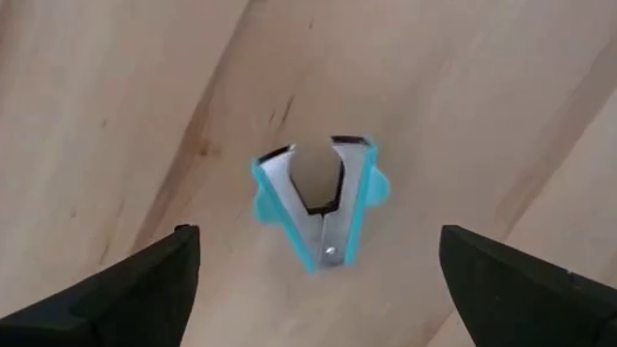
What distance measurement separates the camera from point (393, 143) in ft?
0.519

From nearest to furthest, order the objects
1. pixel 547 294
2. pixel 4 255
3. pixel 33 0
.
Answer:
pixel 547 294, pixel 33 0, pixel 4 255

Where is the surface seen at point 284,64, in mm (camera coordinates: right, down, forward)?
(-9, -42, 148)

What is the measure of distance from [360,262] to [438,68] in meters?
0.087

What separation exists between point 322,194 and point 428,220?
4.7 cm

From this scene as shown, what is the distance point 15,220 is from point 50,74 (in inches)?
2.53

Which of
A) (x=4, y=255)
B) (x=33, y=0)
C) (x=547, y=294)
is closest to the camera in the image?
(x=547, y=294)

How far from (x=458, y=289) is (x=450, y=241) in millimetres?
13

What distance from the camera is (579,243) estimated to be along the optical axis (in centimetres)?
17.5

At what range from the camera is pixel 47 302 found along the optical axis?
2.39 inches

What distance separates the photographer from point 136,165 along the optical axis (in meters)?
0.153

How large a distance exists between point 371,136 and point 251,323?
10.0 cm

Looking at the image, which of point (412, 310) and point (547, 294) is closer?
point (547, 294)

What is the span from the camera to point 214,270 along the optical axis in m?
0.166

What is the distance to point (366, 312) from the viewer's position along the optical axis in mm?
176

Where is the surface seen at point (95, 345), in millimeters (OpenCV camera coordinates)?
(-32, 26, 56)

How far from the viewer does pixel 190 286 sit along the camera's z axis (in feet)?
0.309

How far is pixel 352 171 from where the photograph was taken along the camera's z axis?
138 mm

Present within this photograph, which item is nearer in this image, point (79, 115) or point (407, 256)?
point (79, 115)

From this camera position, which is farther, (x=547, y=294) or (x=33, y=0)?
(x=33, y=0)

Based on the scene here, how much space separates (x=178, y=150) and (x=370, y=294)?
0.105 meters

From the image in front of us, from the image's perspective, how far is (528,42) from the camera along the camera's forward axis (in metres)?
0.153

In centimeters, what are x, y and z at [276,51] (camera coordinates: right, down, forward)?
(-1.2, -4.7, 14.6)
